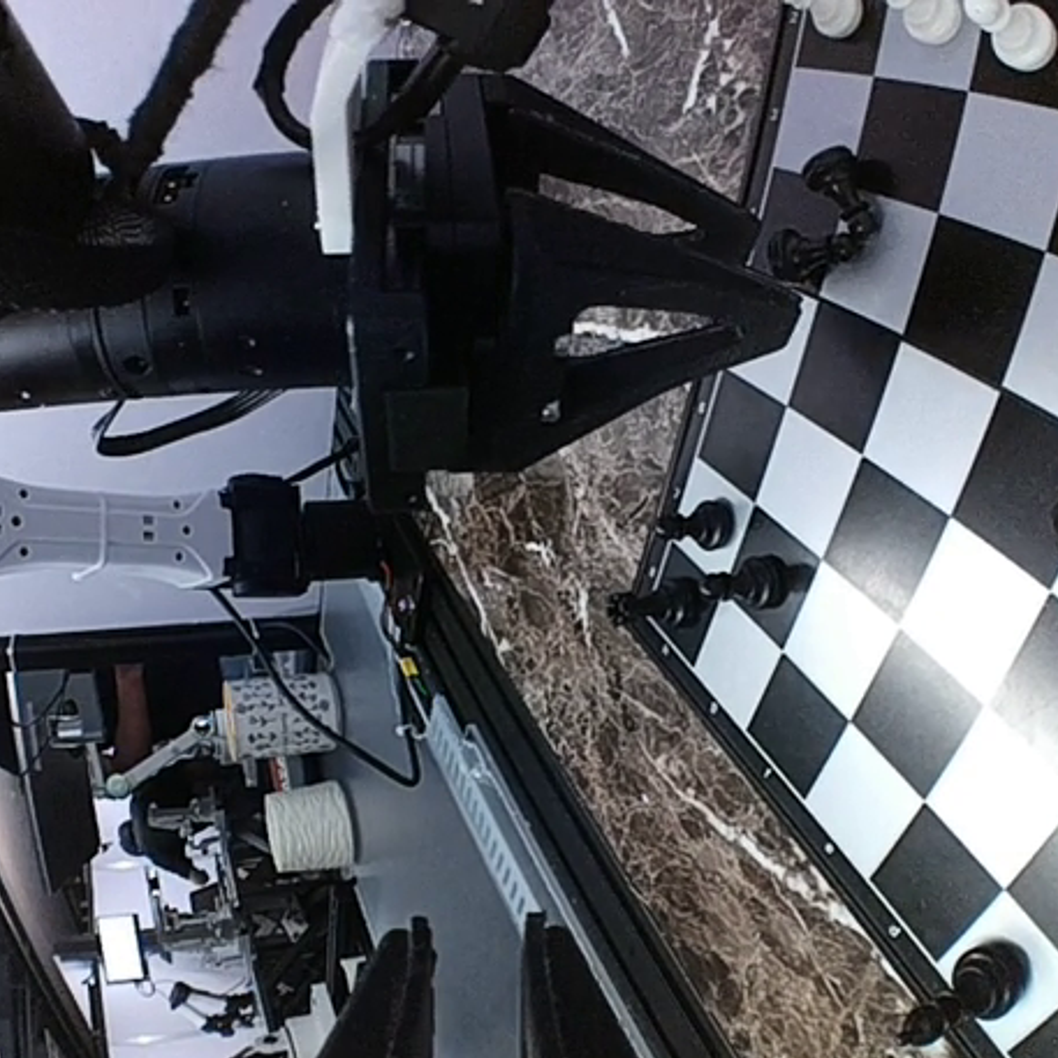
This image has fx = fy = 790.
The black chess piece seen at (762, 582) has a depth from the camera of 21.7 centimeters.
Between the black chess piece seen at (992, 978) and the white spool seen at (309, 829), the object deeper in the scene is the white spool.
